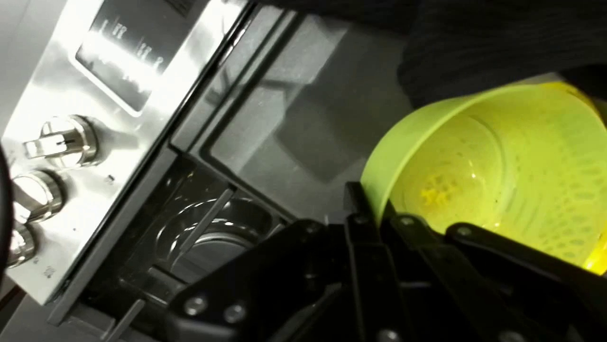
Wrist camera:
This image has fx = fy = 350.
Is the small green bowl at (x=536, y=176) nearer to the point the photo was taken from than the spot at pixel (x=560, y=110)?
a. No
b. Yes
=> a. No
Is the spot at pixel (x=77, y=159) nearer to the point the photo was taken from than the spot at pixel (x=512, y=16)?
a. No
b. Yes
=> a. No
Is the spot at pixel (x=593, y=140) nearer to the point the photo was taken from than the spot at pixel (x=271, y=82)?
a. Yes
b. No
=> a. Yes
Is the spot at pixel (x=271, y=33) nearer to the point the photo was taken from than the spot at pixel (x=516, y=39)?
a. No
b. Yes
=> a. No
